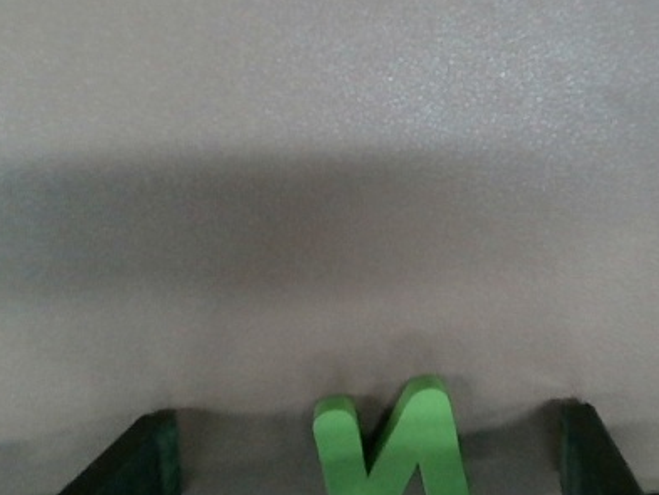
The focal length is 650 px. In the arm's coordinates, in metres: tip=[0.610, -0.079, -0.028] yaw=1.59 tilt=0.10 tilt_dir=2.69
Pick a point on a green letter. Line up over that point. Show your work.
Green letter: at (421, 433)
Spot straight below the gripper: (369, 417)
Gap right in the picture ≈ 0.011 m
Gap up in the picture ≈ 0.008 m (measured parallel to the ground, though from here the point appears below the landing spot)
Picture right, in the arm's axes = (cos(yaw), sin(yaw)) = (cos(1.59), sin(1.59)) = (-0.019, 1.000)
Picture up, in the arm's axes = (-sin(yaw), cos(yaw)) = (-1.000, -0.019)
Move = gap right × picture right + gap up × picture up = 0.011 × (-0.019, 1.000) + 0.008 × (-1.000, -0.019) = (-0.008, 0.011) m
New position = tip + move = (0.610, -0.079) + (-0.008, 0.011) = (0.602, -0.068) m
Length of the move = √((-0.008)² + 0.011²) = 0.014 m
Lined up to begin with (within 0.02 m)? 0.014 < 0.02, so yes
